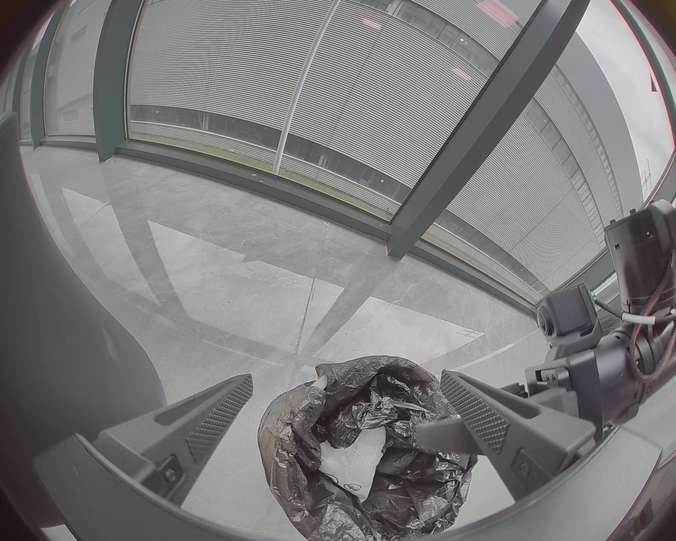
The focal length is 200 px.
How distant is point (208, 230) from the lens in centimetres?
52.6

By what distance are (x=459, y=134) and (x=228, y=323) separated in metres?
0.87

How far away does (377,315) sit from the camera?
57.7 cm

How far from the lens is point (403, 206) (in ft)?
2.55

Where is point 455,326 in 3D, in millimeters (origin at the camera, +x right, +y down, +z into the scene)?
(459, 217, 682)

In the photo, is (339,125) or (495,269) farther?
(495,269)

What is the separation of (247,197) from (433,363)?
86.2cm

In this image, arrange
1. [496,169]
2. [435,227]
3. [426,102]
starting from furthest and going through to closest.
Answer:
[435,227]
[496,169]
[426,102]

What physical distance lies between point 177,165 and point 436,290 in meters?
1.22

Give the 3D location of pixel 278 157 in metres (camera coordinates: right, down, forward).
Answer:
(-0.230, -0.439, 0.688)

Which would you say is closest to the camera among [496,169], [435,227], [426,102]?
[426,102]

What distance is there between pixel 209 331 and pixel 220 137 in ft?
2.42

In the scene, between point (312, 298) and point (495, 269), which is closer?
point (312, 298)

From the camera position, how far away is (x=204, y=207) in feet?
1.88

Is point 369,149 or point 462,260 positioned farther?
point 462,260

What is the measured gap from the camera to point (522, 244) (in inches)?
31.82

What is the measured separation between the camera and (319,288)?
1.829ft

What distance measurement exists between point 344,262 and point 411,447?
1.789 feet

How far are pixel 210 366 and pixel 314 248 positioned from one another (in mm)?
453

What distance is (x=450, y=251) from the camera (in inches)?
36.19

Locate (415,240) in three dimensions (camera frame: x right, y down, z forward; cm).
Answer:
(29.9, -11.8, 72.2)

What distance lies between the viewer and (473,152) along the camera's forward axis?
1.504ft

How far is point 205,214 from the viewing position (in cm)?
55.8
